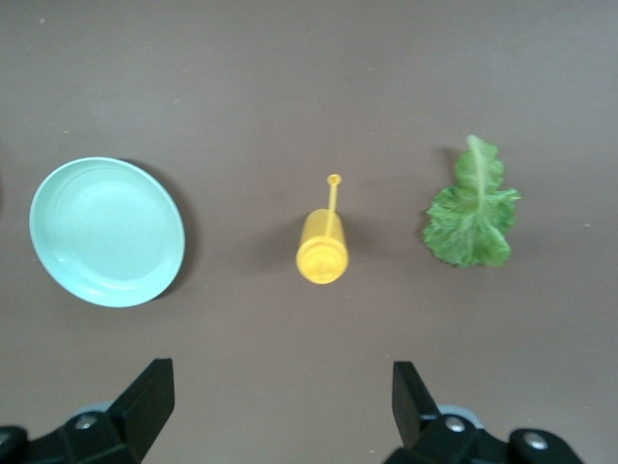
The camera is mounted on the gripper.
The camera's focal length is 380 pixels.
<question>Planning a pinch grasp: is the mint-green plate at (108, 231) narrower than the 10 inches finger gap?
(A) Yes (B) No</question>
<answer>(A)</answer>
